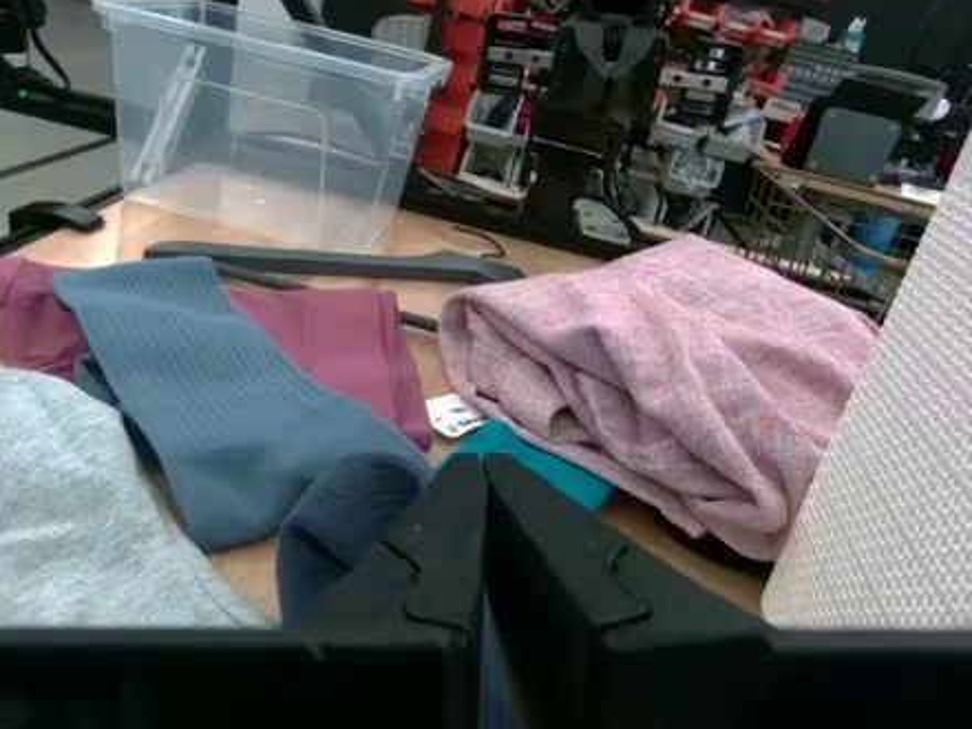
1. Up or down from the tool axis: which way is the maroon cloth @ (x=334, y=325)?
down
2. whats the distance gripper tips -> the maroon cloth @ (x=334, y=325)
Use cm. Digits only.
33.7
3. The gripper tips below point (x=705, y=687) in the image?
no
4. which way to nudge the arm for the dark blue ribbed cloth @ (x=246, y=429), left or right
left
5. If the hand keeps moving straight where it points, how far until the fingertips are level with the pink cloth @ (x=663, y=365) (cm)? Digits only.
22.5
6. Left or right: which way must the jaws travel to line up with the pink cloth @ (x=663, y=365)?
right
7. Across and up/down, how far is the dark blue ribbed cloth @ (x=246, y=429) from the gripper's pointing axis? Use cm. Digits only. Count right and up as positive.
[-8.3, -8.2]
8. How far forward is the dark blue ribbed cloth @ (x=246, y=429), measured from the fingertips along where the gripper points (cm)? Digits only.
18.8
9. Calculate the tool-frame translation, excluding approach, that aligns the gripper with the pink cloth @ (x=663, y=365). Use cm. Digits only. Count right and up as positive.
[11.1, -6.5]
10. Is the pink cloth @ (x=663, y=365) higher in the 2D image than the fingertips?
yes
